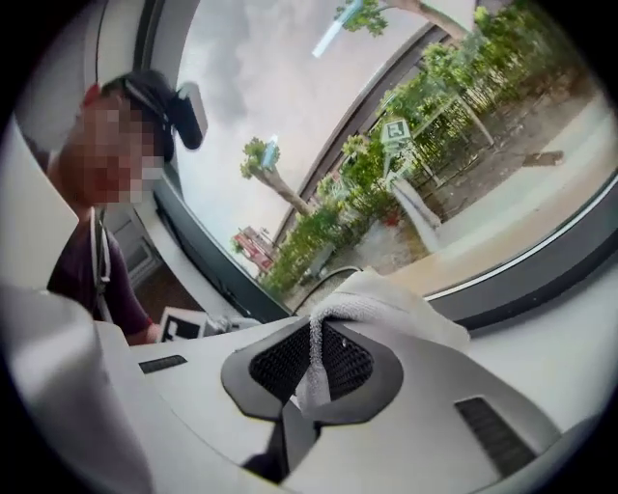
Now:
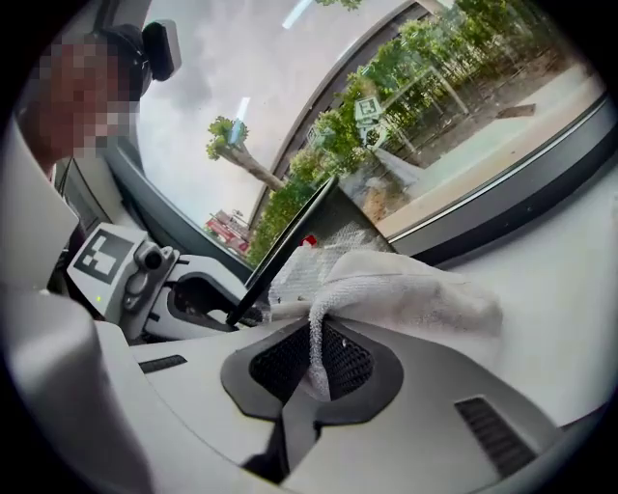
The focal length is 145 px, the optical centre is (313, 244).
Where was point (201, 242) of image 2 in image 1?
[228, 267]
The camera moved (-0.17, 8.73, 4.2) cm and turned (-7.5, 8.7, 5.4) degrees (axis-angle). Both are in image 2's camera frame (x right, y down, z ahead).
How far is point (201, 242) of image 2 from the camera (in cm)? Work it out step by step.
Match in image 1: (228, 267)
Lens distortion: too large to triangulate
Depth: about 59.8 cm
